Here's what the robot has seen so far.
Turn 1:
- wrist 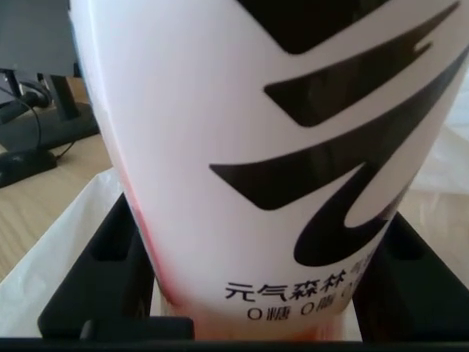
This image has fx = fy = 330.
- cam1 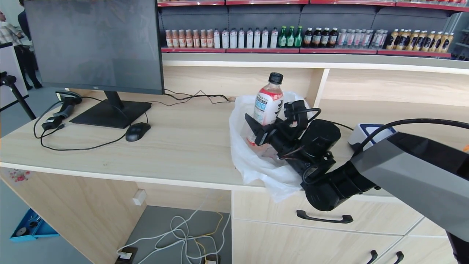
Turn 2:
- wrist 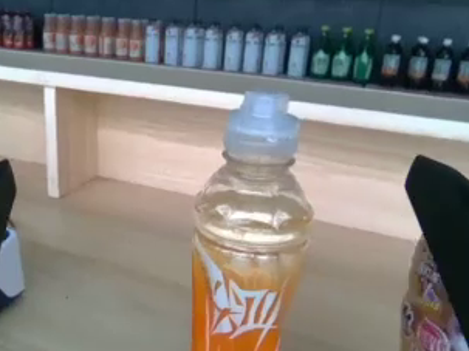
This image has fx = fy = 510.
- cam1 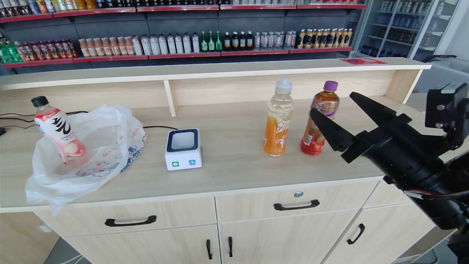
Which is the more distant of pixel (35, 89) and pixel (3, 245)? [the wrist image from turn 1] pixel (35, 89)
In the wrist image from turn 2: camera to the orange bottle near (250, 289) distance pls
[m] 0.281 m
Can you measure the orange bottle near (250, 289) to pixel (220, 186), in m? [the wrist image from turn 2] 0.060 m
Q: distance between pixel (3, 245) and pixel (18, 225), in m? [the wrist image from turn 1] 0.027 m
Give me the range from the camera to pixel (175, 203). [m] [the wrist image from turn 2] 0.630 m
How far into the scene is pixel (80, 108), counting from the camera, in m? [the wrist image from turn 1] 0.580 m
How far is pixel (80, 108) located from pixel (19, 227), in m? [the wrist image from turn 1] 0.383 m
